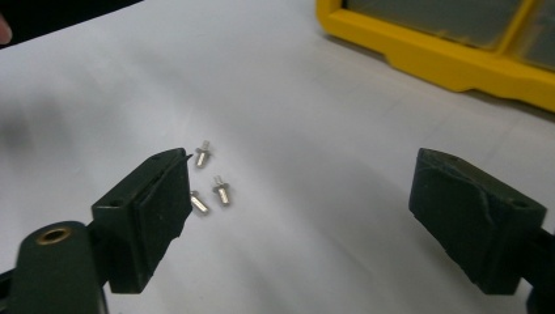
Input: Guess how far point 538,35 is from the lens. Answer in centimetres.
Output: 15.3 centimetres.
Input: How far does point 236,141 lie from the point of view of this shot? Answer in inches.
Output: 7.0 inches.
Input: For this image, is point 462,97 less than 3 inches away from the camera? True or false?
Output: False.
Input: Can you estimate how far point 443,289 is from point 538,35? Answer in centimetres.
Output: 14.5 centimetres.
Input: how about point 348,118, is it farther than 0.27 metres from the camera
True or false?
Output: False.
